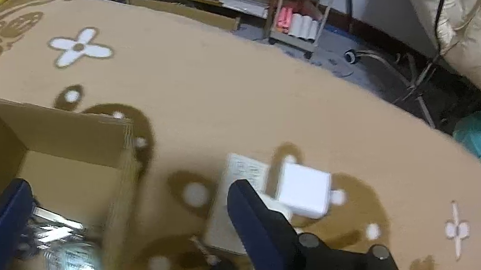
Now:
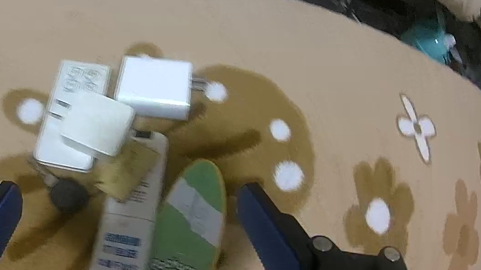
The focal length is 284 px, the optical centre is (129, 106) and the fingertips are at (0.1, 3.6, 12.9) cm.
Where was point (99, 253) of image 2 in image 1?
out of view
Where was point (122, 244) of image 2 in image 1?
out of view
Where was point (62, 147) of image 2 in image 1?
[229, 235]
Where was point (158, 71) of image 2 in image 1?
[308, 178]
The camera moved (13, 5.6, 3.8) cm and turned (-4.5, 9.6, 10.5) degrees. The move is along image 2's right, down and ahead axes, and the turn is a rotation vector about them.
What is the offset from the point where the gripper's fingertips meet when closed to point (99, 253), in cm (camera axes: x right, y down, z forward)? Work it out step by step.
In image 1: out of view, so can't triangulate
Estimated depth ≈ 18.3 cm
Right of the camera ≈ -2.1 cm
Down from the camera ≈ 10.5 cm
From the fingertips = (right, down, depth) − fingertips = (-2.1, 10.5, 18.3) − (0.1, 3.6, 12.9) = (-2.2, 6.9, 5.4) cm
Between the fingers? no
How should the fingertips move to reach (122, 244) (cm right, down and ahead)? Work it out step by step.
In image 1: out of view, so can't triangulate
Estimated depth ≈ 18.5 cm
Right of the camera ≈ -0.4 cm
Down from the camera ≈ 9.8 cm
From the fingertips = (right, down, depth) − fingertips = (-0.4, 9.8, 18.5) − (0.1, 3.6, 12.9) = (-0.5, 6.2, 5.6) cm
Between the fingers? no
